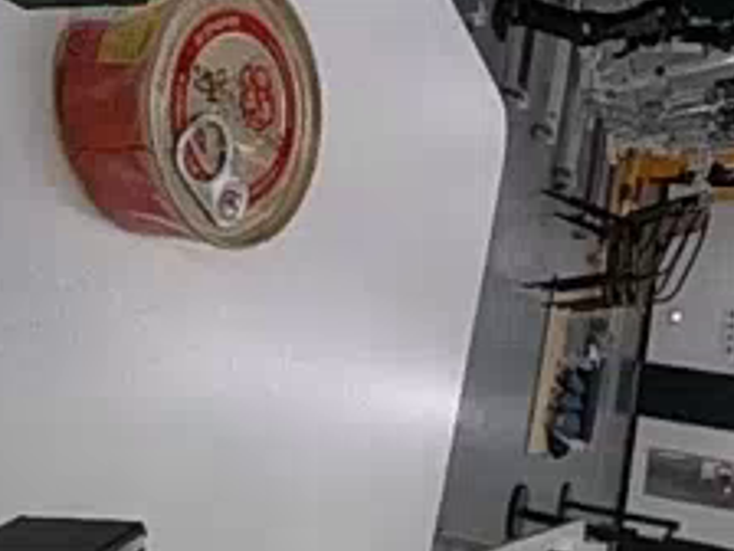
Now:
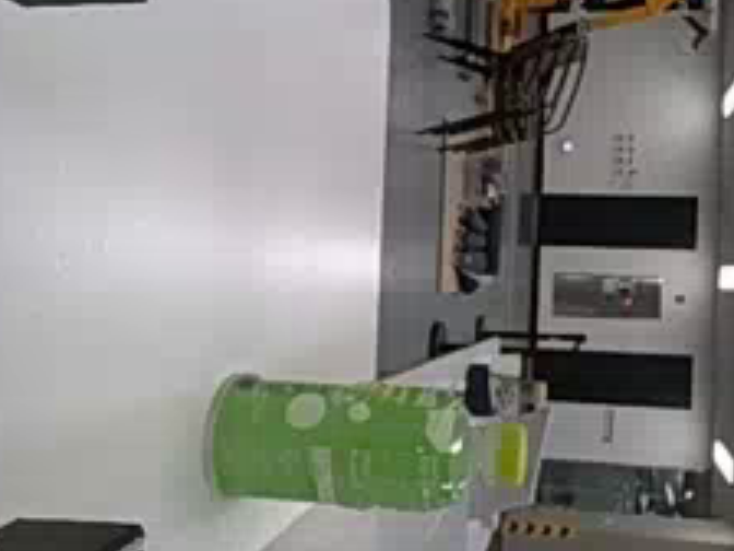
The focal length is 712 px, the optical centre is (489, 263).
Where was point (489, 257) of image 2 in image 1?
[583, 421]
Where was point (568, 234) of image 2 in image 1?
[669, 408]
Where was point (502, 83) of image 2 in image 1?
[617, 246]
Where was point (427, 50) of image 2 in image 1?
[544, 206]
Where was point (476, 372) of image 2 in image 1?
out of view
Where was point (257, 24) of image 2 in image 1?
[327, 138]
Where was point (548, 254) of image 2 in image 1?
[646, 427]
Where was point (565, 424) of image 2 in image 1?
out of view
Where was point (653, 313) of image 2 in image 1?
out of view
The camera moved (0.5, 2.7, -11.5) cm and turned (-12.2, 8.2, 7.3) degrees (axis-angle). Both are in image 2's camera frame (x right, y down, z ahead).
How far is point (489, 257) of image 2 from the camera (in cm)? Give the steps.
Match in image 1: (583, 421)
Lens distortion: small
Corrected for the turn = (583, 421) rotated by (12.2, -8.2, -7.3) degrees = (489, 260)
Parallax in y = 260 − 257 = 3 px, too small to triangulate
Depth by eye ≈ 544.3 cm
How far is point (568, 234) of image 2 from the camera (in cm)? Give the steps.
Match in image 1: (669, 408)
Lens distortion: small
Corrected for the turn = (669, 408) rotated by (12.2, -8.2, -7.3) degrees = (568, 236)
Parallax in y = 236 − 234 = 2 px, too small to triangulate
Depth by eye ≈ 1082.9 cm
